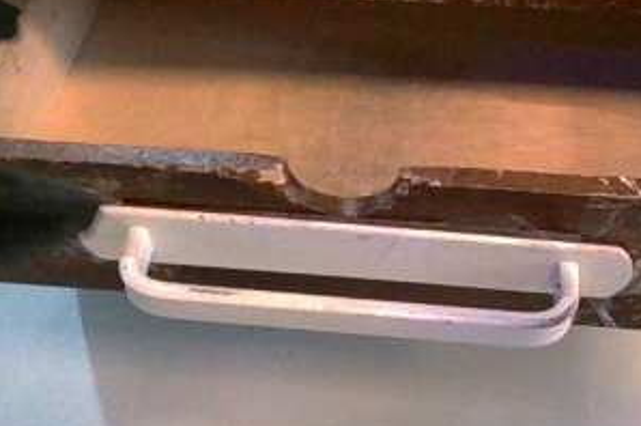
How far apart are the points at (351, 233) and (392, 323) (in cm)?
3.7
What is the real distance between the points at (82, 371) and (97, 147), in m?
0.225
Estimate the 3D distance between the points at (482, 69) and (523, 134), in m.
0.044
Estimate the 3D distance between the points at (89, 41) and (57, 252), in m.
0.143
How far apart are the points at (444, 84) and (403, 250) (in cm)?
14.4
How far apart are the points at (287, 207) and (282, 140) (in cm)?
10.1
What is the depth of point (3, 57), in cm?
36.6
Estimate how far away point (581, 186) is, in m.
0.294
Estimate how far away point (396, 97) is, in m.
0.420
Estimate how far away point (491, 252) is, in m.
0.314
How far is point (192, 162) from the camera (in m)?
0.299
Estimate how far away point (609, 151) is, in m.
0.407
